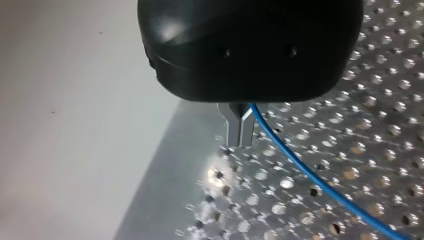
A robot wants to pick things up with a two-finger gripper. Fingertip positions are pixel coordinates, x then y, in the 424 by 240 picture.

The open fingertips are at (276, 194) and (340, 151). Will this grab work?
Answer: Yes

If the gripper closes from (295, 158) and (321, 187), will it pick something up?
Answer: No

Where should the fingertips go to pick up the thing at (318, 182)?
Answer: [[294, 185], [320, 159]]

